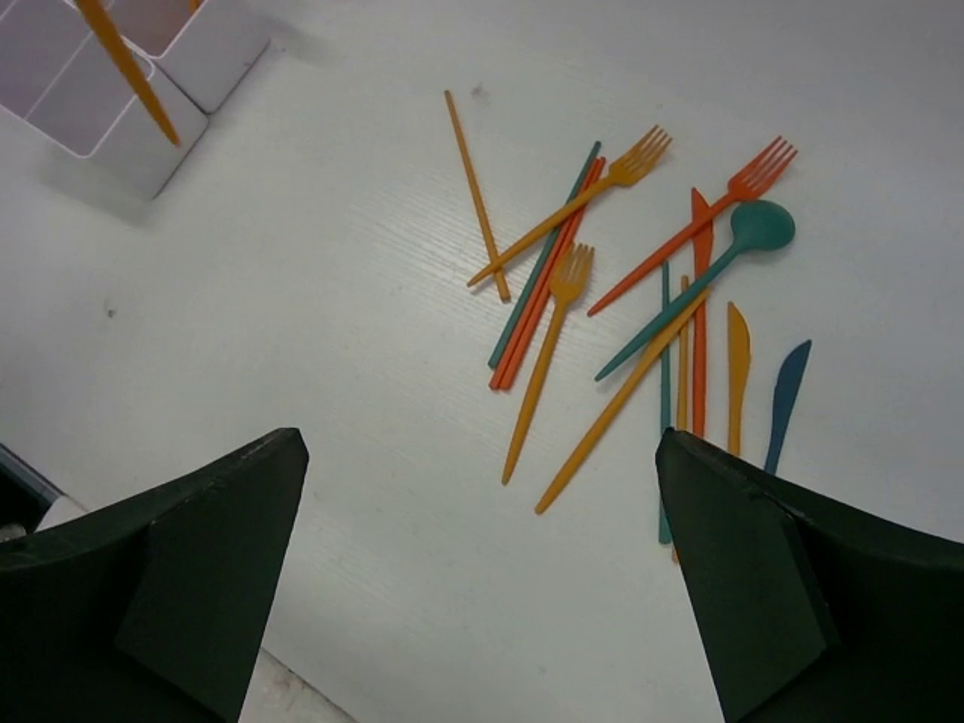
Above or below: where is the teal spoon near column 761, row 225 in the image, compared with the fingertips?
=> Above
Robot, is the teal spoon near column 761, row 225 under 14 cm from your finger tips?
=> Nope
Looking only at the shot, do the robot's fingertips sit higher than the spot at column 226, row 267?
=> Nope
